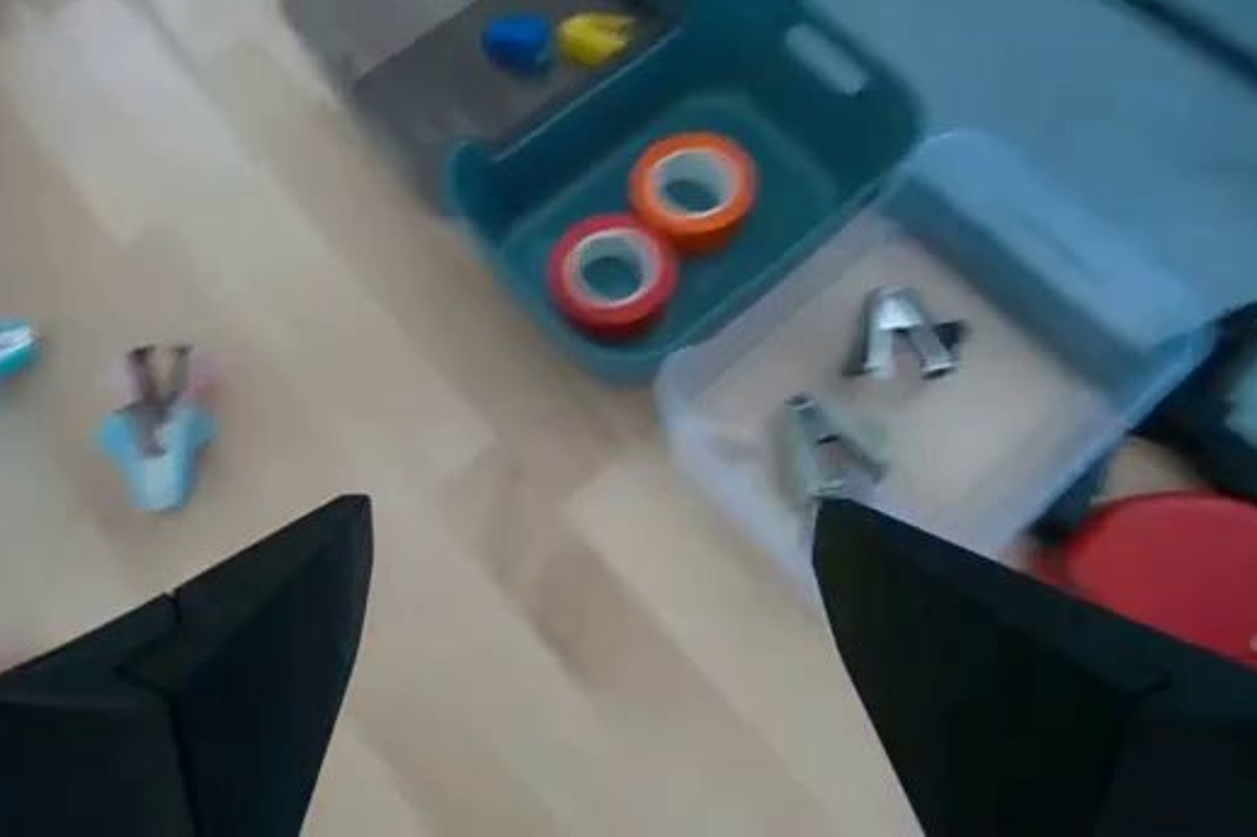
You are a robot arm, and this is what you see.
[request] What's the actual width across the orange roll at pixel (x=695, y=158) (centimetres)?
[reply] 6.3 cm.
[request] Distance of the teal bin from the lens (centimetres)?
[reply] 43.2 cm.
